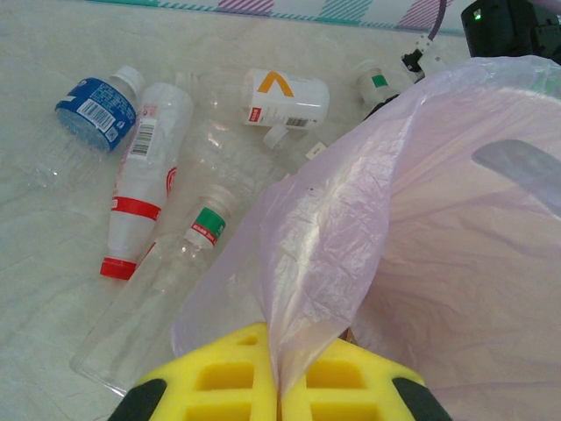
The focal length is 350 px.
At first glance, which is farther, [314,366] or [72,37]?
[72,37]

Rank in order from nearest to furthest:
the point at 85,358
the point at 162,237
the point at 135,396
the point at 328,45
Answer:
the point at 135,396 → the point at 85,358 → the point at 162,237 → the point at 328,45

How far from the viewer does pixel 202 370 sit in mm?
68

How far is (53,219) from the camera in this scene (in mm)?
340

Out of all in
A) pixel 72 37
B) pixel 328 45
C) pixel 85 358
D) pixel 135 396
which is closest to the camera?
pixel 135 396

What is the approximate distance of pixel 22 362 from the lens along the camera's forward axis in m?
0.295

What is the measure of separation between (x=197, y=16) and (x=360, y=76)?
0.252 metres

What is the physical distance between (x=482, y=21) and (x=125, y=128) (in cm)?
37.3

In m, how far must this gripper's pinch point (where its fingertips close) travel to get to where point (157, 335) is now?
0.284

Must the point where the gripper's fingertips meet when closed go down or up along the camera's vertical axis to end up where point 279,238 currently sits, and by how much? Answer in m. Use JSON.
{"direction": "up", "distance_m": 0.029}

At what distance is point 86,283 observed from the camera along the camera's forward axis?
0.331 metres

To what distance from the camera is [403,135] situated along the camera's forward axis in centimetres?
9.2

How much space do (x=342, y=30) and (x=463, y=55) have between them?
10.85 inches

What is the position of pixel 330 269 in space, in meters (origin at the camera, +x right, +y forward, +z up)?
(0.012, 0.076, -0.013)

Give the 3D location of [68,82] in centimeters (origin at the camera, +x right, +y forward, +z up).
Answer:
(-23.7, 39.1, 14.9)

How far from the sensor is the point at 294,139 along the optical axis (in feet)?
1.542

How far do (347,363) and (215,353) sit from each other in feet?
0.091

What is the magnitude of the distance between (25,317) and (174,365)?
0.321 metres

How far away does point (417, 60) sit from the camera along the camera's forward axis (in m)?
0.426

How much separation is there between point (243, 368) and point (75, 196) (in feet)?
1.148

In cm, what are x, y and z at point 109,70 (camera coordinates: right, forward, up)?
(-20.1, 41.1, 17.0)

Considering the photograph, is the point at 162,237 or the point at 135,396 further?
the point at 162,237

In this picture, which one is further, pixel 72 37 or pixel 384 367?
pixel 72 37

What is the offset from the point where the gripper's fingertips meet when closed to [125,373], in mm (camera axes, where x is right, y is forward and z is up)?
(-140, 225, -115)

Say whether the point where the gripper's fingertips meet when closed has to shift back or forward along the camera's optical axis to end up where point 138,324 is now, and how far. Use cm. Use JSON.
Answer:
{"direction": "forward", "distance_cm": 24.2}

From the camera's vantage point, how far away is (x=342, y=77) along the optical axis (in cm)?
54.0

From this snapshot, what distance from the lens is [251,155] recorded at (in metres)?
0.439
